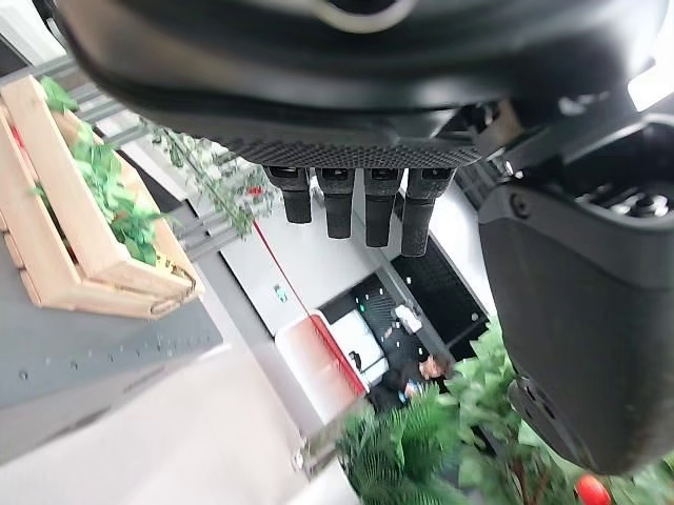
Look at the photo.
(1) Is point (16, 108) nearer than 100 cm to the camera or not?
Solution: Yes.
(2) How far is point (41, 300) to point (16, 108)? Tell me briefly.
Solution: Somewhere around 32.9 cm.
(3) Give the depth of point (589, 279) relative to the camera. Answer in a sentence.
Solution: It's 5.3 cm away.
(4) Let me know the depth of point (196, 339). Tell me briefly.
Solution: Close to 88.3 cm.
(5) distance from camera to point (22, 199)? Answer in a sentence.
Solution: It's about 46.7 cm away.
